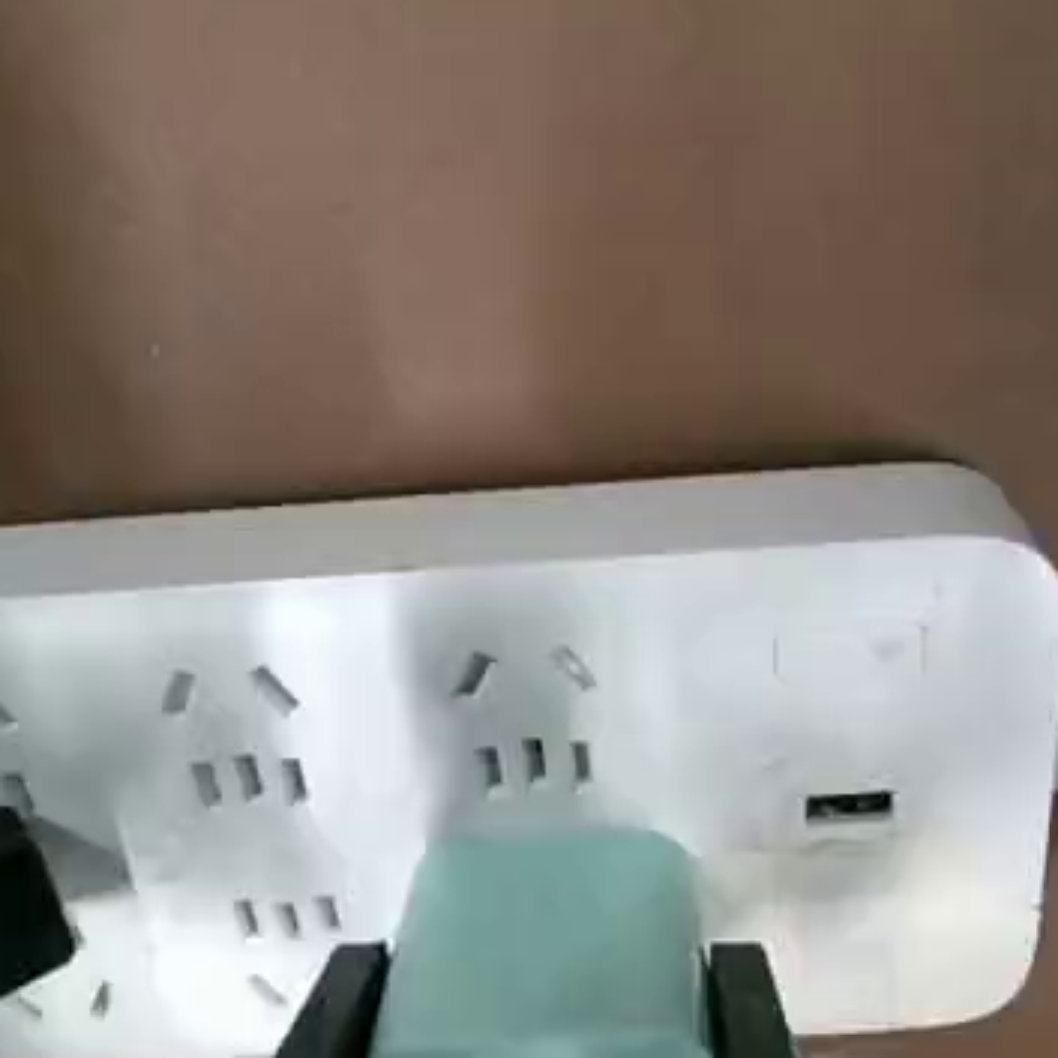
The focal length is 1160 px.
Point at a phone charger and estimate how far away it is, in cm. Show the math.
Location: (543, 1041)
Edges: (379, 1016), (705, 1016)
Apparent size = 705 − 379 = 326 px
True size ≈ 3.7 cm
Distance = focal length × true size / apparent size = 1160 × 3.7 / 326 = 13.2 cm
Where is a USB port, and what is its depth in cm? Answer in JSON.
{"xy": [852, 807], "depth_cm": 16.6}
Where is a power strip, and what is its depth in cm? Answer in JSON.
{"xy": [918, 651], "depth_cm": 15.5}
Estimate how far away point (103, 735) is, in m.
0.162
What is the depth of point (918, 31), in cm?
14.7
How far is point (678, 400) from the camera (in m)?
0.169
